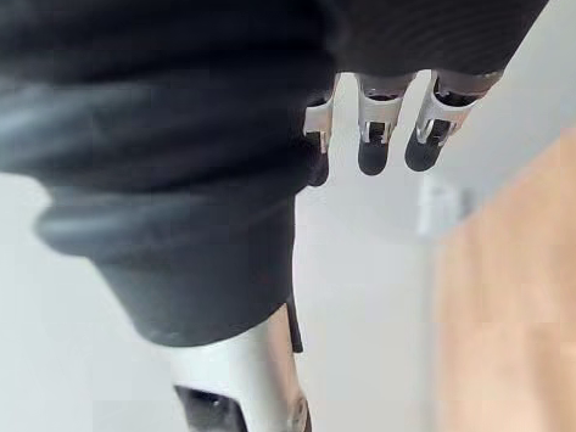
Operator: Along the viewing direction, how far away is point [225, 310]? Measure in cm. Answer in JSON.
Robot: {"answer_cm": 6}
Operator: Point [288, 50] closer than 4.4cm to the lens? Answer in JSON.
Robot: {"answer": false}
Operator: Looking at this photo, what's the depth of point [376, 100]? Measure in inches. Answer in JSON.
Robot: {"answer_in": 6}
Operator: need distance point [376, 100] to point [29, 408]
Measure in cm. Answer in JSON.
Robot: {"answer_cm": 58}
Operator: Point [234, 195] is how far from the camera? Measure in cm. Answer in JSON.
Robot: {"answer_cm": 6}
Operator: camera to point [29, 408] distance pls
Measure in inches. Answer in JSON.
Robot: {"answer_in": 19}
